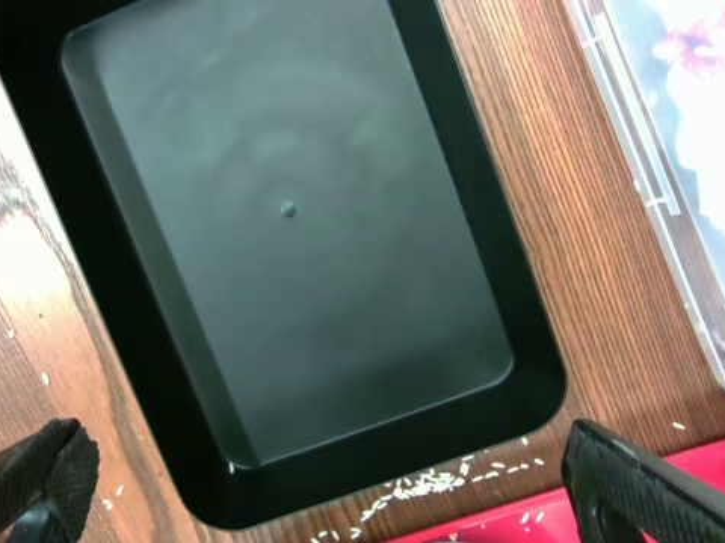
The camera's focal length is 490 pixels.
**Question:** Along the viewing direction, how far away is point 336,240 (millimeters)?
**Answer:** I'd estimate 256 millimeters.

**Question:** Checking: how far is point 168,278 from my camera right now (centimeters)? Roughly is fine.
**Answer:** Close to 26 centimeters.

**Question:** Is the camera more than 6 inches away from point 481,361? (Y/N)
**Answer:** Y

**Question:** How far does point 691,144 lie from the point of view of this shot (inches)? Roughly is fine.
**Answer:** Somewhere near 10 inches.

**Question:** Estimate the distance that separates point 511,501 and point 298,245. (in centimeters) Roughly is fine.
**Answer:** About 18 centimeters apart.

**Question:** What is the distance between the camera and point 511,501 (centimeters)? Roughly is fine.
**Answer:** Roughly 28 centimeters.

